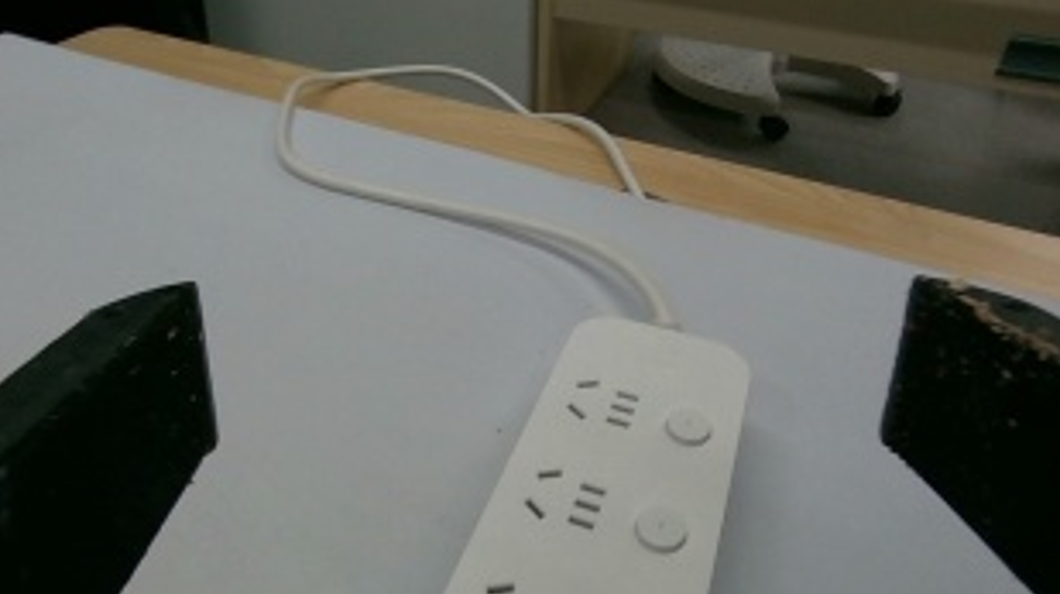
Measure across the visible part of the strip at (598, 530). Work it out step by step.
Real size ≈ 6.8 cm
Opposite edges: (484, 508), (716, 554)
Size in pixels = √((716 - 484)² + (554 - 508)²) = 237 px
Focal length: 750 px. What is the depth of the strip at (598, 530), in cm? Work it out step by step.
Depth = focal length × real size / size in pixels = 750 × 6.8 / 237 = 21.5 cm
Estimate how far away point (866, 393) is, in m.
0.299
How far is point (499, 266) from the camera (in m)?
0.367
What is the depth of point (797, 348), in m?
0.320
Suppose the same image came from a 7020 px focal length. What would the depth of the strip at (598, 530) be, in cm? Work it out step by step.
Depth = focal length × real size / size in pixels = 7020 × 6.8 / 237 = 201.4 cm
